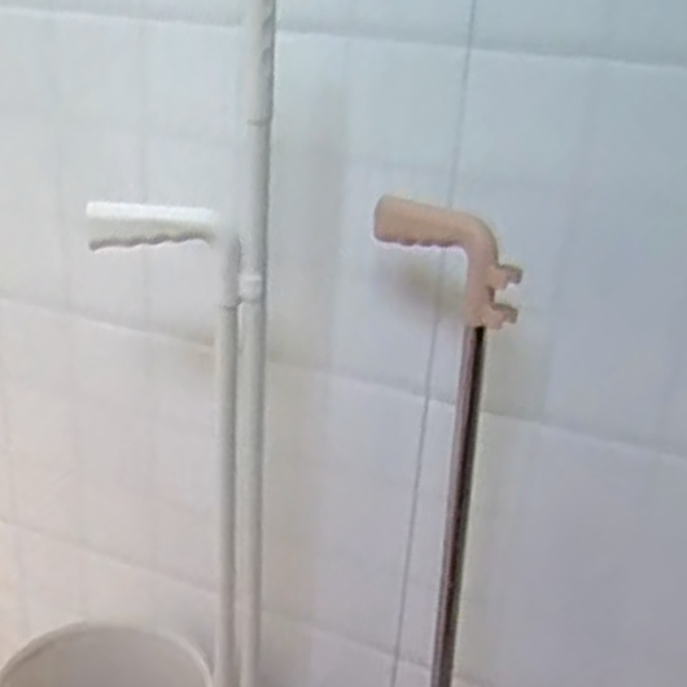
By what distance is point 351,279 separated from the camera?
90.6 cm

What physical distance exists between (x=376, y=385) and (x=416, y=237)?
0.204 metres

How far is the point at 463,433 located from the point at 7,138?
541 millimetres

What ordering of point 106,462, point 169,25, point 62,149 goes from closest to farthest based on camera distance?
point 169,25 < point 62,149 < point 106,462

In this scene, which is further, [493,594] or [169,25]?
[493,594]

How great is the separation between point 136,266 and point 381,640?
0.454m

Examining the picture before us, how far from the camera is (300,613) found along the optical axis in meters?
1.063

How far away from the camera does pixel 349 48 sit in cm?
83.4

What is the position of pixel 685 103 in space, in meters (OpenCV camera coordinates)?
(0.245, -0.172, 0.784)

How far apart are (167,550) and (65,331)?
26.5 cm

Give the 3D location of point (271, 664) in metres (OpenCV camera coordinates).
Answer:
(-0.078, 0.351, 1.094)

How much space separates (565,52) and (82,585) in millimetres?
795

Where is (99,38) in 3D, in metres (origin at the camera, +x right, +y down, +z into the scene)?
(-0.218, -0.270, 0.920)

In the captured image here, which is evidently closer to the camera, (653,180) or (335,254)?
(653,180)

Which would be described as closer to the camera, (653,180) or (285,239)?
(653,180)

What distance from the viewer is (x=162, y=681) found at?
108.5 centimetres

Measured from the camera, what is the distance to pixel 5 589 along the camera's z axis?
4.059ft

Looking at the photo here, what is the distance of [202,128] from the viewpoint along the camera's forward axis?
0.910m

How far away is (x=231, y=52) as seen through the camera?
2.808 feet

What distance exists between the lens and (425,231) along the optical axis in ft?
2.532

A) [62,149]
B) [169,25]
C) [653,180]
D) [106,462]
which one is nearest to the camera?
[653,180]

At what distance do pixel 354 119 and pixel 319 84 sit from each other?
0.129 feet

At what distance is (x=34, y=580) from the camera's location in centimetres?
121.4
